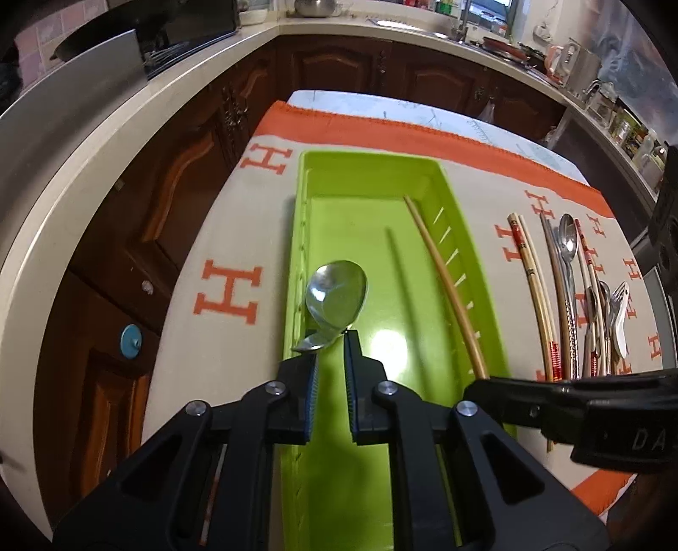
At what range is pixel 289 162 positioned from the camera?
254 millimetres

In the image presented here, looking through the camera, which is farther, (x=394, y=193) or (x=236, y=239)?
(x=394, y=193)

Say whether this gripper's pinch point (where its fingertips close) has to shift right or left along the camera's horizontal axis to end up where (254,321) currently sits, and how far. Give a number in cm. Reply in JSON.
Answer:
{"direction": "left", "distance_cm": 5.1}

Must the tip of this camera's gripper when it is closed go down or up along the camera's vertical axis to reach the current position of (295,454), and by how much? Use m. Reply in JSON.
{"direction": "down", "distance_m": 0.057}

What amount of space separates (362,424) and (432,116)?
45.2 centimetres

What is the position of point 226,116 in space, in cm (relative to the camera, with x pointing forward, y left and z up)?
(39.7, 19.7, 27.8)

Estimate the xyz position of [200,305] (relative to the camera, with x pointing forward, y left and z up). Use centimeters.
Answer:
(16.5, 9.3, -2.7)

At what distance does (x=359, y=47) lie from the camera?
58.4 cm

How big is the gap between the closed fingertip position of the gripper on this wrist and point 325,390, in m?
0.042

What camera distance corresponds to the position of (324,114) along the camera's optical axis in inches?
12.25

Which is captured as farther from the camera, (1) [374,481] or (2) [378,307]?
(2) [378,307]

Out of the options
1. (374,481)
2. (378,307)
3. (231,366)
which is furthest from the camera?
(378,307)

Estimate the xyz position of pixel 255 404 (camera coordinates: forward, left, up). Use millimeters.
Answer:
(70, 24, -43)

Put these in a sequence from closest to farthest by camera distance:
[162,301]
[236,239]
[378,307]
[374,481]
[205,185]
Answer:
1. [374,481]
2. [378,307]
3. [236,239]
4. [162,301]
5. [205,185]

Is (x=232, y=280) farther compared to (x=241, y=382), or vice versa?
(x=232, y=280)

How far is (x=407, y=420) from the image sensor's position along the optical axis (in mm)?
63

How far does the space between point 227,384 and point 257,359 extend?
0.084 ft

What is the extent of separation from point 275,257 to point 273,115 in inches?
8.26

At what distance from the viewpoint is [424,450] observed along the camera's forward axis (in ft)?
0.167

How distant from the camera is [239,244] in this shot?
19.5 cm

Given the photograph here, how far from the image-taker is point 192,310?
162 millimetres

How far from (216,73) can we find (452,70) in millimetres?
745

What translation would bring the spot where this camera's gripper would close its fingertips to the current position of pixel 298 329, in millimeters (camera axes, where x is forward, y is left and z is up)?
(1, 17, 2)

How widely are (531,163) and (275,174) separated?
0.406m

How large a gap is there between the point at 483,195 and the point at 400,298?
17.5cm

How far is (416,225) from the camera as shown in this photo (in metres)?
0.211

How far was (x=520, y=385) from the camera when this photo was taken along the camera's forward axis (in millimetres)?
81
